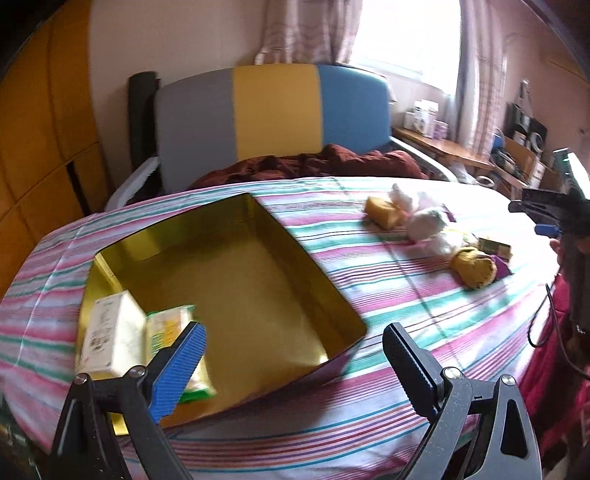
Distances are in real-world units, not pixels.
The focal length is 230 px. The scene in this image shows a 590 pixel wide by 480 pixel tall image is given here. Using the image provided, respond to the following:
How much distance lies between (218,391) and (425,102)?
1.595 meters

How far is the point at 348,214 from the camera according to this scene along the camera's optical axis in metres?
0.403

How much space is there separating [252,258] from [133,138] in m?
1.081

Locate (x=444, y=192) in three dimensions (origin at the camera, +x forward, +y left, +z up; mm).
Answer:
(531, -418, 142)

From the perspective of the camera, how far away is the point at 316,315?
0.236 metres

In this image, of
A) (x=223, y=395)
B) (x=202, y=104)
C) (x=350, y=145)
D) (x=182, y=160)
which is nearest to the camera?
(x=223, y=395)

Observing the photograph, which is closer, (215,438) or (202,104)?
(215,438)

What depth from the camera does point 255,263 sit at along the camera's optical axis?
0.985ft

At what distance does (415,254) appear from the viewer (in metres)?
0.322

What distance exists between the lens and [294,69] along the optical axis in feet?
2.694

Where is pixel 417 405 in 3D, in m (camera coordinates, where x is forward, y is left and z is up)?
(0.059, -0.046, -0.061)

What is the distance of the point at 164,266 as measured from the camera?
29.6cm

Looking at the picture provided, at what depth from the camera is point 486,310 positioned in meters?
0.226

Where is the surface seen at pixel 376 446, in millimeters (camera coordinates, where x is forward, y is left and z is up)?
(122, -70, -170)

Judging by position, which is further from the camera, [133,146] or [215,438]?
[133,146]

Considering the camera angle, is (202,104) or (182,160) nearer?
(202,104)

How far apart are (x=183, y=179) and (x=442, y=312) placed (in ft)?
3.495

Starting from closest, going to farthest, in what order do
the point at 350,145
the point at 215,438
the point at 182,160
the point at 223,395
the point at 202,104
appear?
the point at 215,438 < the point at 223,395 < the point at 202,104 < the point at 182,160 < the point at 350,145

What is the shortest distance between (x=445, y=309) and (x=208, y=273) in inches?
12.40

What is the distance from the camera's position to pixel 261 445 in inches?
5.03

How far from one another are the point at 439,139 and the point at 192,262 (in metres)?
1.559

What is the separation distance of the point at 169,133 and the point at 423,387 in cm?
112.5

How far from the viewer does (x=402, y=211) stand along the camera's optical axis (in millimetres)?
363
